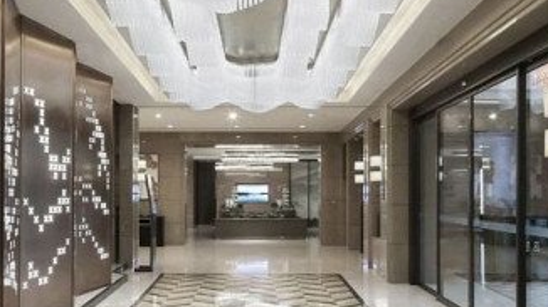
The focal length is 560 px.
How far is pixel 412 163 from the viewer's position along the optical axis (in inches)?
354

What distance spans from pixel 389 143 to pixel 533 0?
197 inches

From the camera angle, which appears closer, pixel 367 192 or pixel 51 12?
pixel 51 12

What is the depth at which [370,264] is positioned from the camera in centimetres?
1065

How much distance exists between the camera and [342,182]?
15.6 metres

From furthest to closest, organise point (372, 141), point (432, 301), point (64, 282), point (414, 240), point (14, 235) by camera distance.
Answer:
point (372, 141) > point (414, 240) > point (432, 301) > point (64, 282) > point (14, 235)

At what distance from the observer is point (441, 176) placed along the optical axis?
792 cm

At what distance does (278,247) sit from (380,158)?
6.27 metres

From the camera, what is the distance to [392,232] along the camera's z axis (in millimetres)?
8955

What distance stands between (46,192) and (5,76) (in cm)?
159

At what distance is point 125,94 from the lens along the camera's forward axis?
9.50 m

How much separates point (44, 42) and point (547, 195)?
512cm

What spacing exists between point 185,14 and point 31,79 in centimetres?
177

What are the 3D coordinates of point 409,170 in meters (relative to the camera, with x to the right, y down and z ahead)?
(2.13, 0.28, 9.01)

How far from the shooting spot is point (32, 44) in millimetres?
5644

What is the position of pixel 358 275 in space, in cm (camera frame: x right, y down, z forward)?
(146, 214, 977)

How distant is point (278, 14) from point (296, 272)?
5.16 m

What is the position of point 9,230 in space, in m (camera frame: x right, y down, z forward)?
(-2.31, 0.68, 4.79)

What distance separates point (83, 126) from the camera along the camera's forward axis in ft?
24.0

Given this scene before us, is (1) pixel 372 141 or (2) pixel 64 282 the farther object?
(1) pixel 372 141

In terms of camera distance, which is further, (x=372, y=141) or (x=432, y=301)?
(x=372, y=141)

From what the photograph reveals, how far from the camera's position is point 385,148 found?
9.25 meters

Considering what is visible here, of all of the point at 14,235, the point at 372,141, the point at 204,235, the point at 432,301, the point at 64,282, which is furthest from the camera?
the point at 204,235
